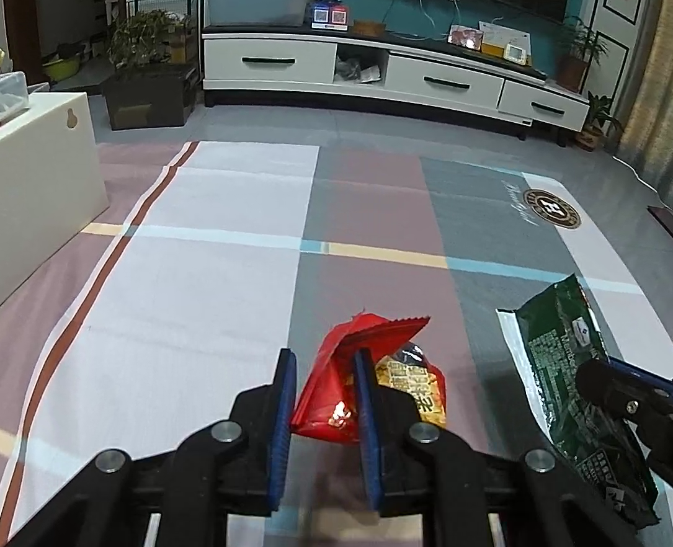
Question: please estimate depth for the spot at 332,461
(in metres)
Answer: Somewhere near 0.185 m.

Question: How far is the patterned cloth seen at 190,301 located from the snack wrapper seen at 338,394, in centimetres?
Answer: Roughly 17.4 cm.

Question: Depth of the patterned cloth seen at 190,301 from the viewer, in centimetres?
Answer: The patterned cloth seen at 190,301 sits about 25.1 cm away.

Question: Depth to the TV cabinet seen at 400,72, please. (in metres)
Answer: Maybe 1.560 m.

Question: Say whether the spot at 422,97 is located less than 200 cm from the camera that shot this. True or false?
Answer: true

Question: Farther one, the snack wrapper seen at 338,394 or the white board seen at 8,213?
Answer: The white board is the farther one.

